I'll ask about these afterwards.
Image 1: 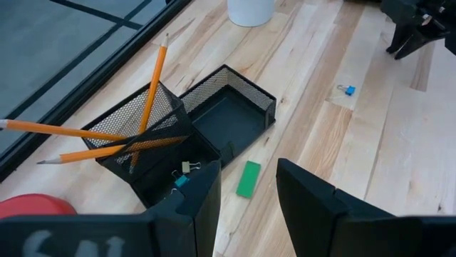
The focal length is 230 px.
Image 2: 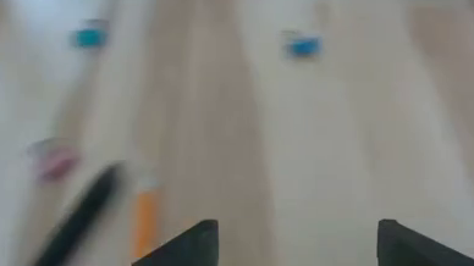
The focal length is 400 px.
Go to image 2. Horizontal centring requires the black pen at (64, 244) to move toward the right.
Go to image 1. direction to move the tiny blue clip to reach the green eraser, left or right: left
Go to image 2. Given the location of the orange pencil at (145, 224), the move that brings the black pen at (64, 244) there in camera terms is 3.2cm to the right, 0.7cm up and 0.5cm forward.
